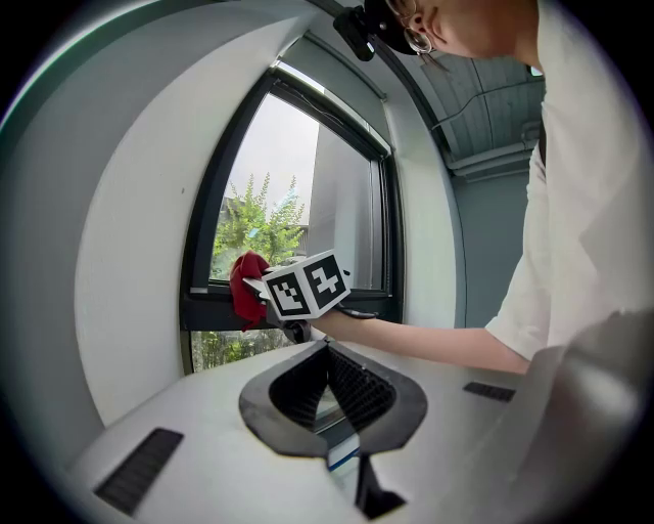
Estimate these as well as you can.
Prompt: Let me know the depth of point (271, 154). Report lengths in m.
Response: 0.436 m

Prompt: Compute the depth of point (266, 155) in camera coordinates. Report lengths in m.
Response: 0.424 m

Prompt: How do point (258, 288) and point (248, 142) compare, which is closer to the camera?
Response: Point (258, 288)

